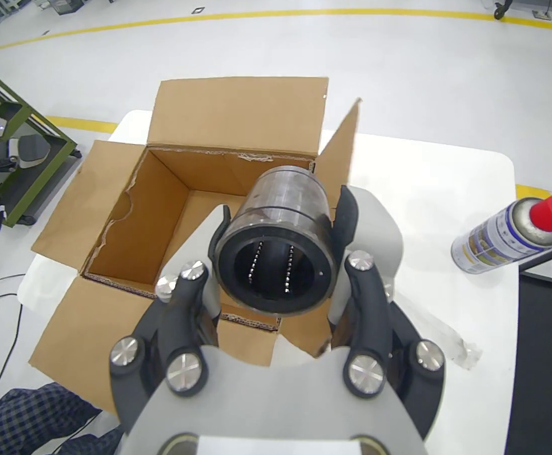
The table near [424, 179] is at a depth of 17.7 in.
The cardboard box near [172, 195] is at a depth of 19.4 in.
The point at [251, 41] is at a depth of 73.1 in.
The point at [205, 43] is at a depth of 77.6 in.
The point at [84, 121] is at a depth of 71.9 in.
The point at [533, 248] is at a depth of 9.6 in.
